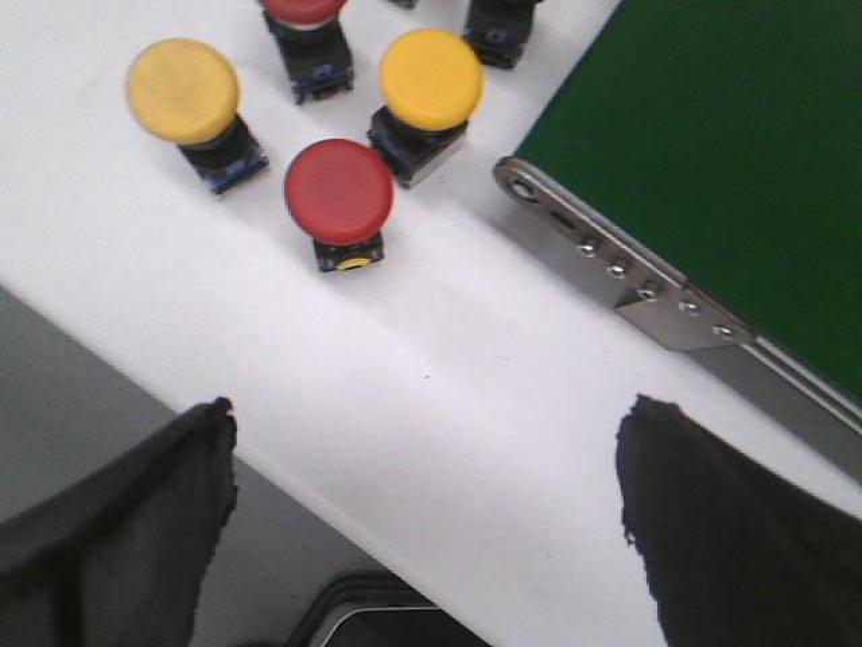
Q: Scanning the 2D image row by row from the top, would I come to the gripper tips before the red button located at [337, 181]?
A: No.
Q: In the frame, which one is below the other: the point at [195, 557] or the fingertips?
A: In the frame, the point at [195, 557] is below the fingertips.
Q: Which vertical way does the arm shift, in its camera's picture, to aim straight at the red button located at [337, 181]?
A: Should be up.
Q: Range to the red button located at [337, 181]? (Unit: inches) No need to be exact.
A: 9 inches.
